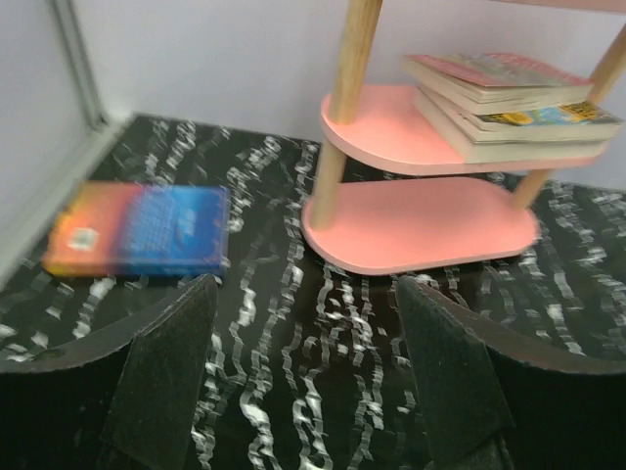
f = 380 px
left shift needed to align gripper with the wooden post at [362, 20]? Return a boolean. false
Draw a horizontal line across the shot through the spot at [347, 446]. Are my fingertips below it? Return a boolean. false
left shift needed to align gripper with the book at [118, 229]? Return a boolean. true
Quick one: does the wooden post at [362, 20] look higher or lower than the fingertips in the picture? higher
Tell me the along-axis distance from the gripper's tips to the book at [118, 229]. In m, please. 0.240 meters
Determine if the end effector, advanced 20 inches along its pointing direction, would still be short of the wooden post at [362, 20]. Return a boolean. false
